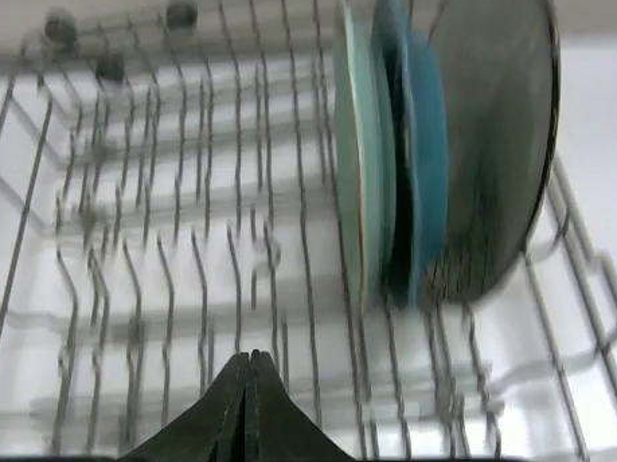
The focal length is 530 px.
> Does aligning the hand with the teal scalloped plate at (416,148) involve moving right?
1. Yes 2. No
1.
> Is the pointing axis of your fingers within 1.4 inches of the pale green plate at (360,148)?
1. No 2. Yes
1.
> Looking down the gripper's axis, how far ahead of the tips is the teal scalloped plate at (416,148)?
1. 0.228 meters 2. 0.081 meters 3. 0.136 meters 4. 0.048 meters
3.
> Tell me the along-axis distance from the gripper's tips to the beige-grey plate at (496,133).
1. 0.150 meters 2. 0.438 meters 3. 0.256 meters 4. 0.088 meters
1.
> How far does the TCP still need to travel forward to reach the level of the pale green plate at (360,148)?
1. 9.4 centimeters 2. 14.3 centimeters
2.
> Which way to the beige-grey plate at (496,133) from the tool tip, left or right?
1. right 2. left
1.
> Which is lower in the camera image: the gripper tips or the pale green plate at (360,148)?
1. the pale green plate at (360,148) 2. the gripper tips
2.
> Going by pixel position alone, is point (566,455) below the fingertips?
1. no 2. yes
2.
